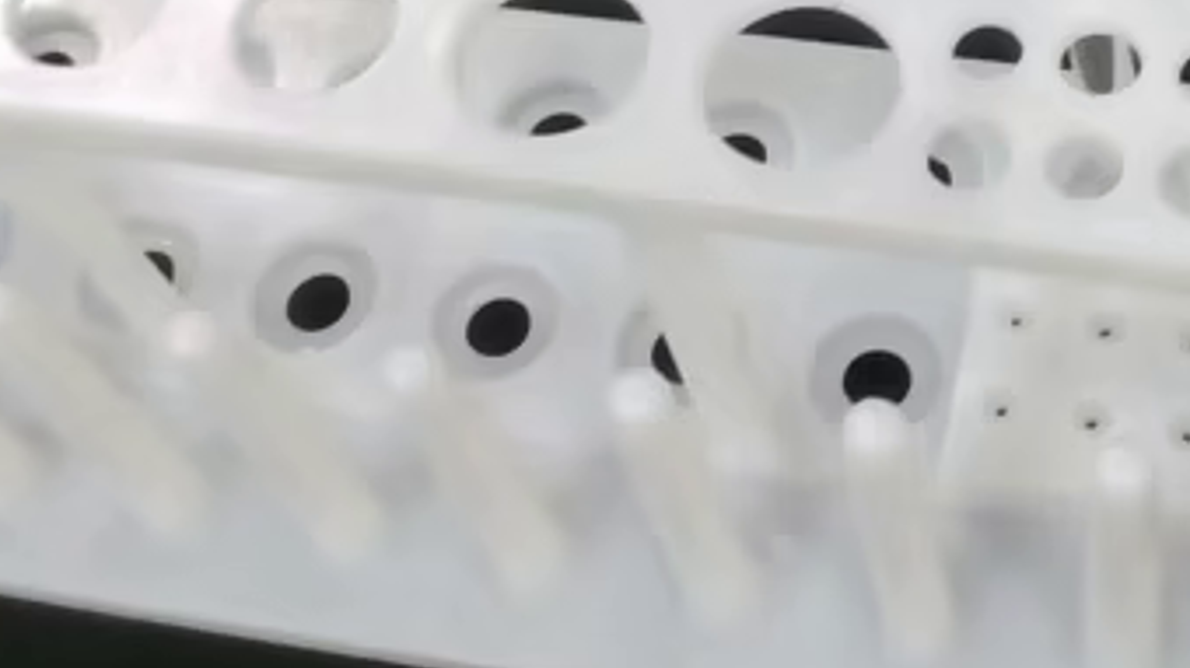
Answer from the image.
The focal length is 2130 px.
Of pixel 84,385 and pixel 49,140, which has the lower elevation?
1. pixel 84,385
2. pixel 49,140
1. pixel 84,385
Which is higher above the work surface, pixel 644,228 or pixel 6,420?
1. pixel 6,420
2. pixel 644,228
2. pixel 644,228
